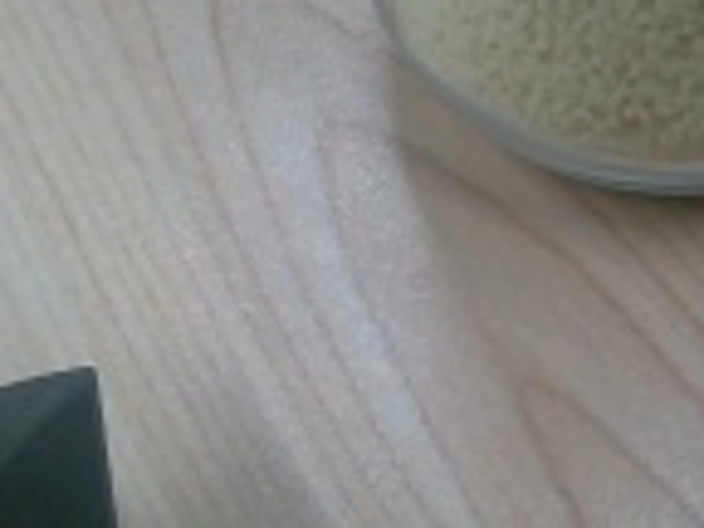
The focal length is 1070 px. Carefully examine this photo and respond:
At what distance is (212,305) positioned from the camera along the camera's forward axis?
0.335ft

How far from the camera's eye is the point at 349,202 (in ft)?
0.346

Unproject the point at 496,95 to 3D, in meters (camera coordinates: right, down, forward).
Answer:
(0.013, -0.015, 0.094)

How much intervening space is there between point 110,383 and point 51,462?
3.0cm

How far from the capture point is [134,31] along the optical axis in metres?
0.122

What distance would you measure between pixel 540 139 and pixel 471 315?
0.017m

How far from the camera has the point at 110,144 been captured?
0.375ft

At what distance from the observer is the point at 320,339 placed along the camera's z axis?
9.8cm

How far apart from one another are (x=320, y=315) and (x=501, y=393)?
0.73 inches

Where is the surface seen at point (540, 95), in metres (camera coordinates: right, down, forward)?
(0.016, -0.014, 0.090)

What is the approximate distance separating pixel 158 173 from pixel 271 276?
1.7 cm

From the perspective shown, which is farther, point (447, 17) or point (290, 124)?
point (290, 124)

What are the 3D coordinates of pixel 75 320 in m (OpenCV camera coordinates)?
(-0.025, 0.005, 0.104)

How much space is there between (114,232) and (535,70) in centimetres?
4.5

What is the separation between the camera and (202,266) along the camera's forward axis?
10.4 cm

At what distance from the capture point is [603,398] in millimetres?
90

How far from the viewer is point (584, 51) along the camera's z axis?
0.276 feet

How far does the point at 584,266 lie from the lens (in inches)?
3.82

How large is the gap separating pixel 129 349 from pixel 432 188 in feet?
0.105
